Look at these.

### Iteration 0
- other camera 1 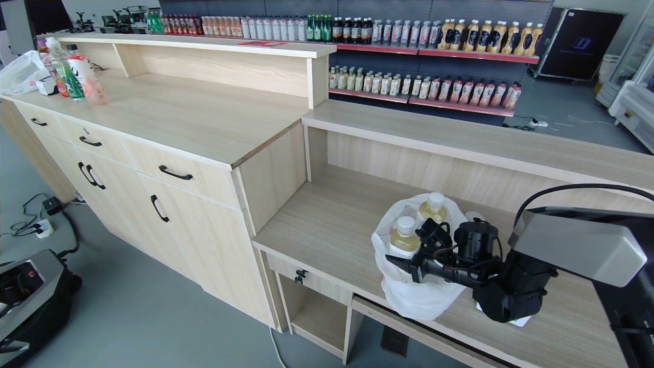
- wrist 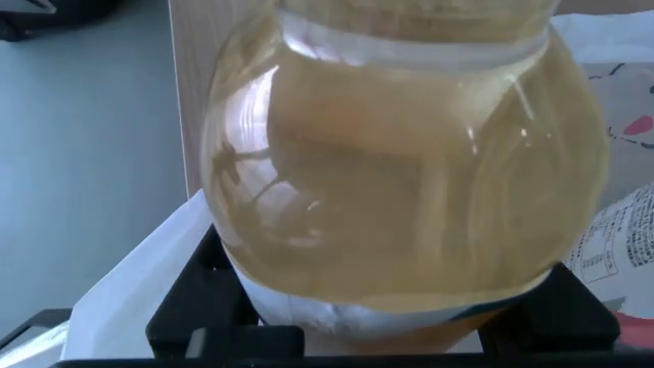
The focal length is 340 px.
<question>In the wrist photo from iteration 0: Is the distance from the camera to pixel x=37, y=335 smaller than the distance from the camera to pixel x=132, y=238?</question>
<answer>yep</answer>

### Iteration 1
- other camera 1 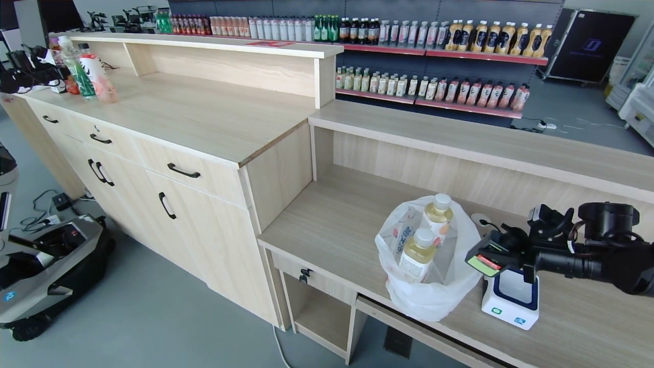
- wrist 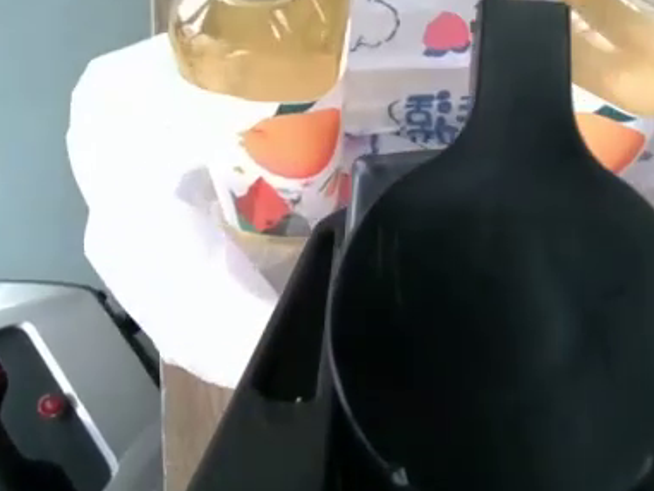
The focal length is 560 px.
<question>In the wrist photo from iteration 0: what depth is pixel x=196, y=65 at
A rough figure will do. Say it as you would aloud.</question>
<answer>twenty-six centimetres</answer>
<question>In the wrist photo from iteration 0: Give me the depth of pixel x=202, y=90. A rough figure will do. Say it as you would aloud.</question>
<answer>twenty-five centimetres</answer>
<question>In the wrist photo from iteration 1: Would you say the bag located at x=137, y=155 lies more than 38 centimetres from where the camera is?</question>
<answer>nope</answer>
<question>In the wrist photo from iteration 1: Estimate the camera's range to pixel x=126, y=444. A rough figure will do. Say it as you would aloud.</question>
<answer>seventy-five centimetres</answer>
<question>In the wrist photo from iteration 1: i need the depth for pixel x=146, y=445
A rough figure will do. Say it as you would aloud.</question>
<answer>seventy-four centimetres</answer>
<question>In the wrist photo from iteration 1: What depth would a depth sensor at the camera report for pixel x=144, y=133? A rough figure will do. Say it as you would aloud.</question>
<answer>twenty-five centimetres</answer>
